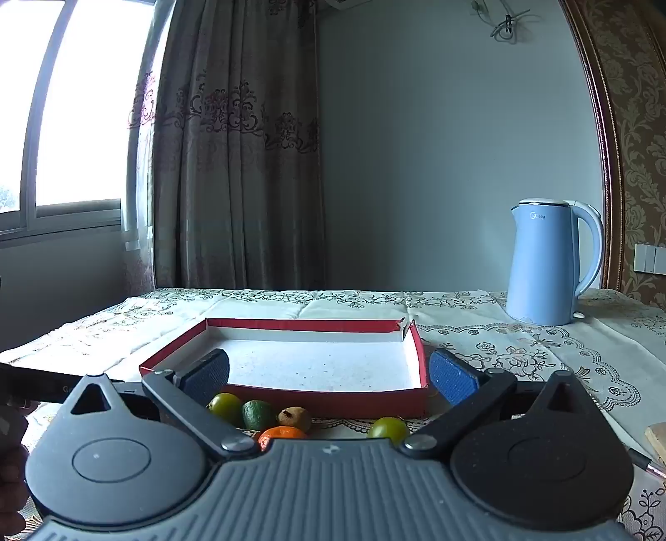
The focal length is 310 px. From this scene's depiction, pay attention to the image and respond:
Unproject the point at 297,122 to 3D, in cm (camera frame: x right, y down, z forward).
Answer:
(-15.0, -71.2, 130.2)

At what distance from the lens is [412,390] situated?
26.0cm

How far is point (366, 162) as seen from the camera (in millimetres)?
1304

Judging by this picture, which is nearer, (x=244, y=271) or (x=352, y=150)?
(x=244, y=271)

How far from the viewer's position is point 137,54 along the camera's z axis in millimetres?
765

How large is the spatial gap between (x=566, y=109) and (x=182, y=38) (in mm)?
1390

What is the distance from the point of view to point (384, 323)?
1.463 feet

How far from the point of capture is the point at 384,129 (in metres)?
1.23

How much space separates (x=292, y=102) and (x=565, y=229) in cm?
123.5

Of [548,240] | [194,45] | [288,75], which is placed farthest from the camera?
[288,75]

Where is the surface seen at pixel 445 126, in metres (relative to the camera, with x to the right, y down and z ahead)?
(0.456, -0.597, 1.074)

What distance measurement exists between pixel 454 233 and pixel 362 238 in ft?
1.37

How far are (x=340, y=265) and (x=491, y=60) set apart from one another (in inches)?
45.29

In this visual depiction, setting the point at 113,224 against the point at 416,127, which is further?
the point at 416,127

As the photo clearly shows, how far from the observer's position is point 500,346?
0.41m

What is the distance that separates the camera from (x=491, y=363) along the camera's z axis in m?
0.35

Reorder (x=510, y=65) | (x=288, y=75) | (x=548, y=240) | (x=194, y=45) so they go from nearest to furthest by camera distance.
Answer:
(x=548, y=240) → (x=194, y=45) → (x=510, y=65) → (x=288, y=75)

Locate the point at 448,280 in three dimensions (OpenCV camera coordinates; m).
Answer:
(0.460, 0.013, 1.157)

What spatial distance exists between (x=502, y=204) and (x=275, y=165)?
942 mm

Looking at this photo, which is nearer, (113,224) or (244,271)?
(113,224)

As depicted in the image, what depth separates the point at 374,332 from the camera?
1.462 feet

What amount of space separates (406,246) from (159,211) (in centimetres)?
93.2

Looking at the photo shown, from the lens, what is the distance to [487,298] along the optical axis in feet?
2.09
